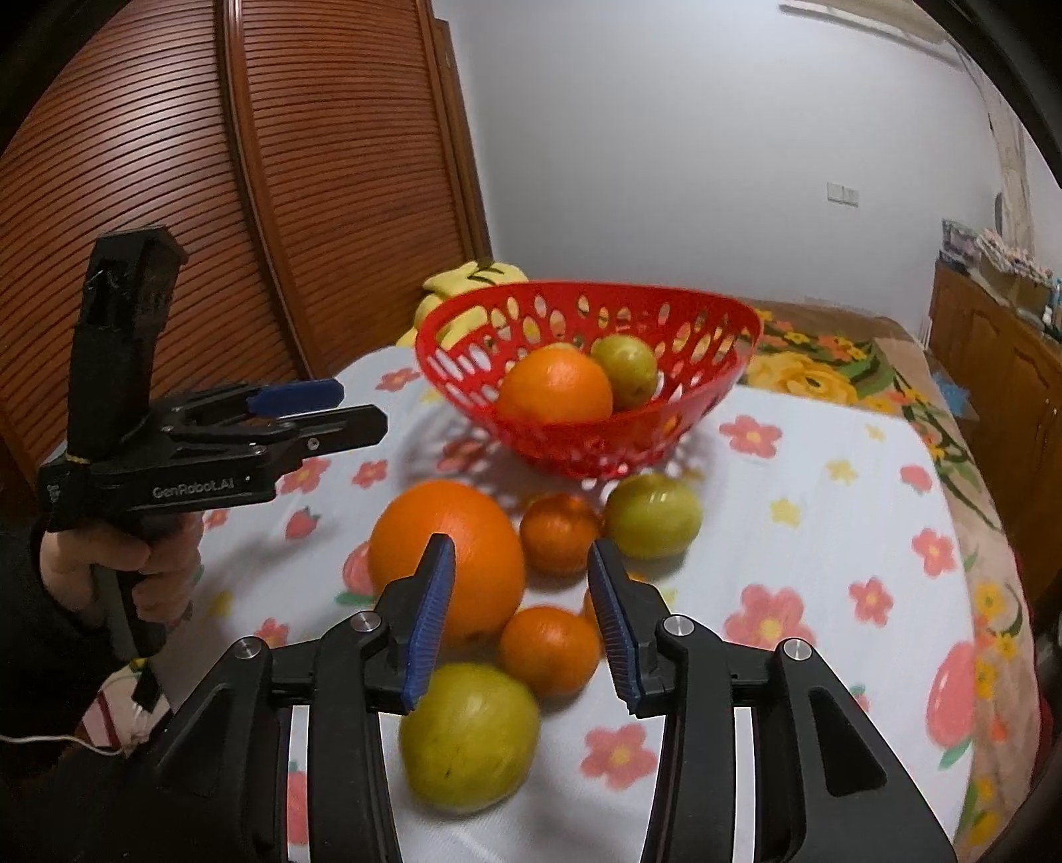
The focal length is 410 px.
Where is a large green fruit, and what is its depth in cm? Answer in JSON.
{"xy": [472, 736], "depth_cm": 11.6}
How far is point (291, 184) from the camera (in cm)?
67.0
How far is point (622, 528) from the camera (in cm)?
21.0
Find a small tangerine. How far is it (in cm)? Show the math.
Pixel: (560, 531)
Edge pixels: (547, 577), (568, 496)
Size in the image = √((568 - 547)² + (577 - 496)²) = 84 px
Real size ≈ 4.7 cm
Depth = focal length × real size / size in the image = 410 × 4.7 / 84 = 22.9 cm
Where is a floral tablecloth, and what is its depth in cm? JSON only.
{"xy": [829, 531], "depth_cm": 20.8}
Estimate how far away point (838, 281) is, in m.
1.459
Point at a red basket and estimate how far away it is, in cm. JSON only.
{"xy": [673, 414], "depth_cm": 19.7}
